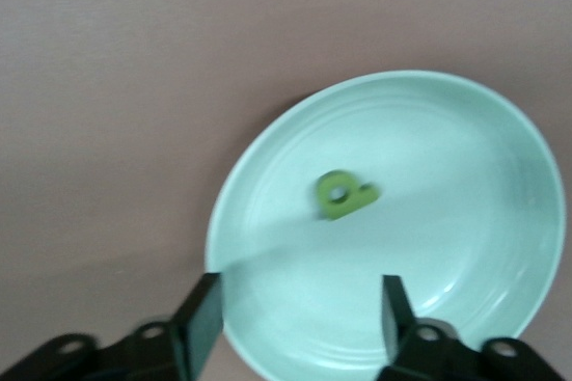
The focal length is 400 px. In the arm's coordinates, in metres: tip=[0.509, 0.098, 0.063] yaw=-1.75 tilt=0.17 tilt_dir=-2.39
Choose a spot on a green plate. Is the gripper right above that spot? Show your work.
Green plate: at (465, 219)
Going straight down, the gripper lands at: (294, 230)
Error right in the image ~ 0.102 m
Error up in the image ~ -0.001 m
Image right, in the arm's axes = (cos(yaw), sin(yaw)) = (cos(-1.75), sin(-1.75)) = (-0.178, -0.984)
Image up, in the arm's axes = (-sin(yaw), cos(yaw)) = (0.984, -0.178)
Move = error right * image right + error up * image up = 0.102 * (-0.178, -0.984) + (-0.001) * (0.984, -0.178) = (-0.019, -0.100) m
Goal = tip + move = (0.509, 0.098) + (-0.019, -0.100) = (0.490, -0.002) m
Distance to move = sqrt((-0.019)**2 + (-0.100)**2) = 0.102 m
Lined up (within 0.02 m)? 0.102 >= 0.02, so no
